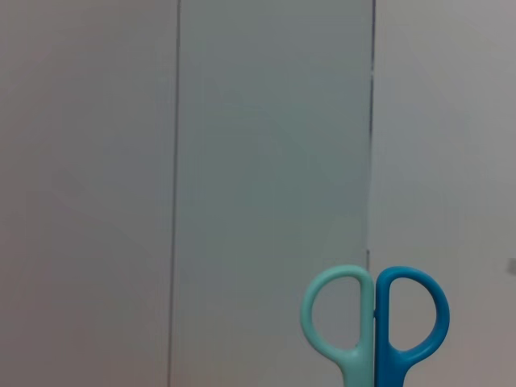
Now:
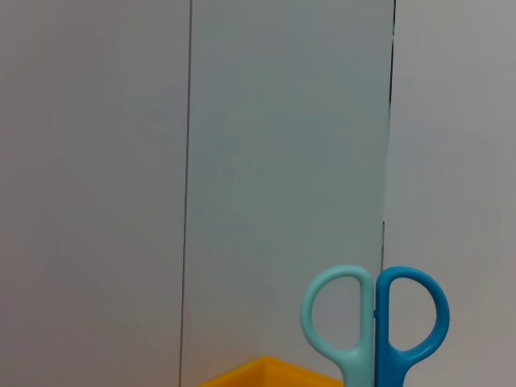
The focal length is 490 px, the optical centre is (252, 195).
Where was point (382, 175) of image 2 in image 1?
[363, 221]
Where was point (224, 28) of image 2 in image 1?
[209, 90]
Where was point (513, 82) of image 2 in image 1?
[488, 134]
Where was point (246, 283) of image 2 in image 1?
[229, 340]
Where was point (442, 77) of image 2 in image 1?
[419, 128]
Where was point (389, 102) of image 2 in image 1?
[368, 150]
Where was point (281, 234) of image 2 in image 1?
[265, 287]
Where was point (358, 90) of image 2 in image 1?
[338, 140]
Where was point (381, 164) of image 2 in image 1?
[362, 211]
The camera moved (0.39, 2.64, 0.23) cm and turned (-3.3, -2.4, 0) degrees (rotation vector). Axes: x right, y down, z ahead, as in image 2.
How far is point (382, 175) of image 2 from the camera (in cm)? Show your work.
Same point in image 1: (363, 221)
Lens distortion: small
With the camera's turn undone = (363, 221) rotated by (3.3, 2.4, 0) degrees = (385, 193)
Parallax in y = 193 - 175 = 18 px
Pixels from centre = 193 - 195 = -2 px
Depth = (focal length × move down - pixels from centre × move ahead) / parallax = (490 × 2.64 - (-2) × 0.23) / 18 = (1293.6 - (-0.46)) / 18 = 1294.06 / 18 = 71.9 cm
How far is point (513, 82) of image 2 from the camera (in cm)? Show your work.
Same point in image 1: (488, 134)
Lens distortion: small
With the camera's turn undone = (488, 134) rotated by (3.3, 2.4, 0) degrees = (516, 103)
Parallax in y = 103 - 82 = 21 px
Pixels from centre = 103 - 195 = -92 px
Depth = (focal length × move down - pixels from centre × move ahead) / parallax = (490 × 2.64 - (-92) × 0.23) / 21 = (1293.6 - (-21.16)) / 21 = 1314.76 / 21 = 62.6 cm
